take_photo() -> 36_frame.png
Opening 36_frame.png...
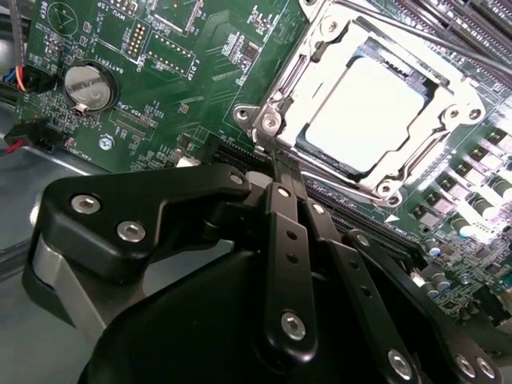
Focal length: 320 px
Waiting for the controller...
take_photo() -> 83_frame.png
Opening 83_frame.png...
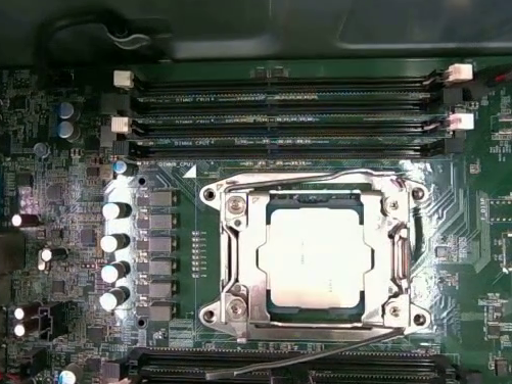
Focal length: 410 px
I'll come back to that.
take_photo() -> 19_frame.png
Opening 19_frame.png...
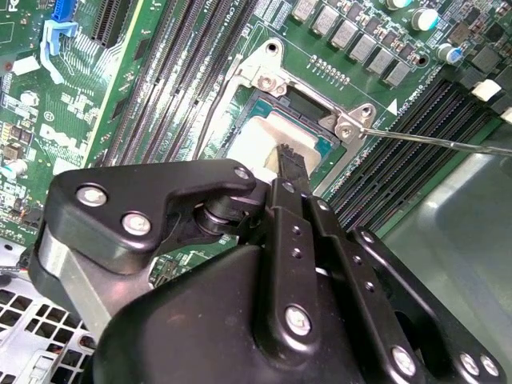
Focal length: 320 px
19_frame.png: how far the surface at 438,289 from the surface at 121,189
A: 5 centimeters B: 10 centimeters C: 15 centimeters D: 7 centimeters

C

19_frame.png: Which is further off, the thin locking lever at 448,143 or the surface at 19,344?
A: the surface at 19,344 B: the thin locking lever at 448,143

A

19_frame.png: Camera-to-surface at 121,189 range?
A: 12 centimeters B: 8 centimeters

B

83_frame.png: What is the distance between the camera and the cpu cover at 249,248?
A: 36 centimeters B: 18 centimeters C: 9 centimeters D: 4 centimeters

B

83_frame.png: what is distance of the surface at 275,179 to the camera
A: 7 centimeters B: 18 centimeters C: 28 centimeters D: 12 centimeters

B

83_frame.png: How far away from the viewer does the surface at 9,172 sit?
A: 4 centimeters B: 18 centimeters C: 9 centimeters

B

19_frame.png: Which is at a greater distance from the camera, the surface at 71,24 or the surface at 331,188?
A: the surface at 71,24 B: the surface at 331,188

B

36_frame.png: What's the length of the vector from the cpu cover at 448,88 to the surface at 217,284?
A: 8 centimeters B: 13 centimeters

B

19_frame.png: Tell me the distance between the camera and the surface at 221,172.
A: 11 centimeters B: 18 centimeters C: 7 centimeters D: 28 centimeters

A

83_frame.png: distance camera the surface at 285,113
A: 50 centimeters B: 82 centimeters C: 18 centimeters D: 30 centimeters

C

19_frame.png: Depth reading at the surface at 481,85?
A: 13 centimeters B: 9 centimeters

A

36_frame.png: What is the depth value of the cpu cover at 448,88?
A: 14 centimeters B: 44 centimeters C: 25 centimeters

A

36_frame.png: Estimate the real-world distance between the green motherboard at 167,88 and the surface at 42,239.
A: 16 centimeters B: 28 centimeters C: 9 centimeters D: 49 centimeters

C

